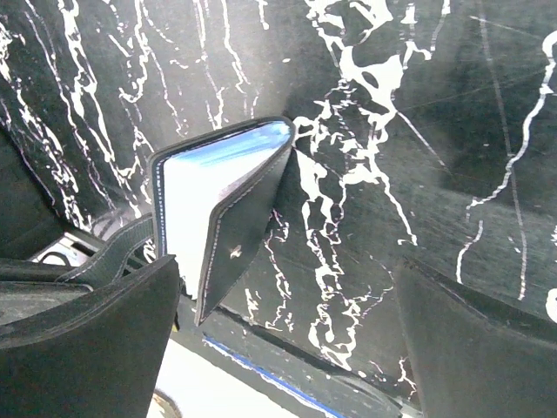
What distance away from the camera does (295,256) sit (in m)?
0.262

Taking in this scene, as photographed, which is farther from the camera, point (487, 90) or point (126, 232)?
point (126, 232)

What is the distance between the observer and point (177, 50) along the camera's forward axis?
0.711ft

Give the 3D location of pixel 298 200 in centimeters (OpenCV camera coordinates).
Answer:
(1.3, -0.5, 22.9)

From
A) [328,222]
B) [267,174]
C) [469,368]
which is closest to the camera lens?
[469,368]

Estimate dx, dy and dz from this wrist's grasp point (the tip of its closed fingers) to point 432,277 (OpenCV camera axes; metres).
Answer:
(0.045, 0.000, -0.035)

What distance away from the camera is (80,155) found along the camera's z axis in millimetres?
366

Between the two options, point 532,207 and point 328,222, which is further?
point 328,222

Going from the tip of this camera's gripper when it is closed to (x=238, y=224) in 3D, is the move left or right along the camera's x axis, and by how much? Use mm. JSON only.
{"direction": "left", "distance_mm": 22}

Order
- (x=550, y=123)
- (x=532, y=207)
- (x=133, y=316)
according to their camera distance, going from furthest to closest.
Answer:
(x=532, y=207)
(x=550, y=123)
(x=133, y=316)

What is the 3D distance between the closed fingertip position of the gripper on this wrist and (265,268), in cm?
14.6

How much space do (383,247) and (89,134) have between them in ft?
0.884

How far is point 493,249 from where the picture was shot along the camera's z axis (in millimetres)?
173

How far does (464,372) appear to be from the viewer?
88 mm

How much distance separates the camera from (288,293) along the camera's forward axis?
11.55 inches

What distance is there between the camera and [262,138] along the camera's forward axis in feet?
0.596

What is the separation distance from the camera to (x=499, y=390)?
0.073 meters

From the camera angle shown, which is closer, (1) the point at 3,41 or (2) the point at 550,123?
(2) the point at 550,123

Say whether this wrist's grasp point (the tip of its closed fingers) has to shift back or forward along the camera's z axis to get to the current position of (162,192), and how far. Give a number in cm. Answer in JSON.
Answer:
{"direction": "forward", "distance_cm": 2.0}

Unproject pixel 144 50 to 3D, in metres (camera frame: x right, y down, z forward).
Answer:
(-0.082, -0.097, 0.233)

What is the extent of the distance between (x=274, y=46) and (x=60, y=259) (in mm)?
498

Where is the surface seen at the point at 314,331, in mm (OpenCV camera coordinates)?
(29, 99, 303)

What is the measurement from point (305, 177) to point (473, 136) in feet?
0.300

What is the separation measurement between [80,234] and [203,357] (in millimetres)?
228

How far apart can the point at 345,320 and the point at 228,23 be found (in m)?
0.205

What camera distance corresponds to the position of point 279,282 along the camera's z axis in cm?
29.2

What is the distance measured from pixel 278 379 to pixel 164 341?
30.7 centimetres
